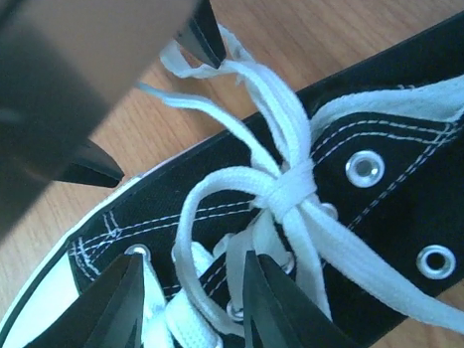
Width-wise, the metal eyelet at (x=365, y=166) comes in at 1.0 centimetres.
